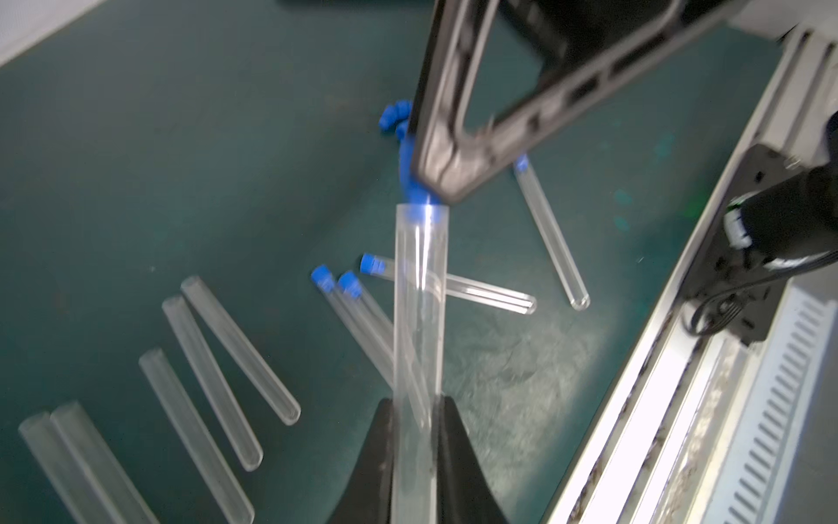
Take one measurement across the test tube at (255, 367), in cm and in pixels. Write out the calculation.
Actual size ≈ 15.5 cm
Opposite edges: (186, 279), (297, 420)
Size in pixels = √((297 − 186)² + (420 − 279)²) = 179 px
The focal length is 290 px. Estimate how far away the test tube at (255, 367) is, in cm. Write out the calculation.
Distance = focal length × actual size / size in pixels = 290 × 15.5 / 179 = 25.1 cm
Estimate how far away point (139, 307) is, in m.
0.256
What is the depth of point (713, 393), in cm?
24.3
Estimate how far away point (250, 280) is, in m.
0.265
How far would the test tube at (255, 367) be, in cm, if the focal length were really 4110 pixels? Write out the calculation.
Distance = focal length × actual size / size in pixels = 4110 × 15.5 / 179 = 355.9 cm
